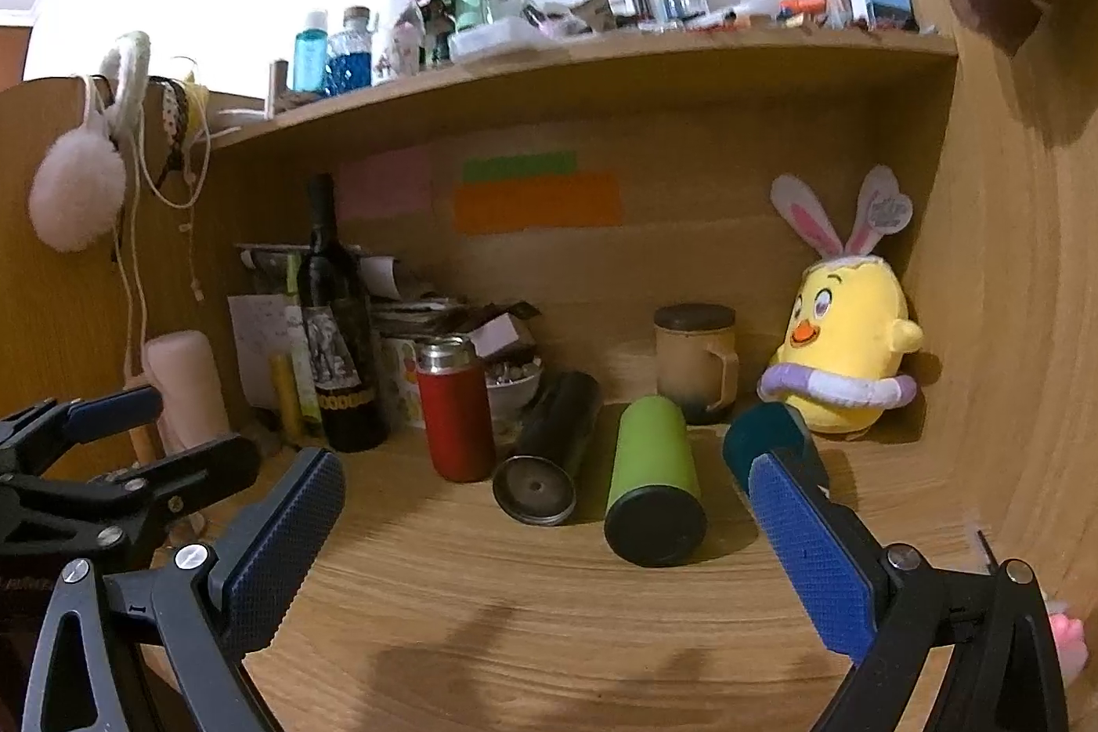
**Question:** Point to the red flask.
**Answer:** (455, 404)

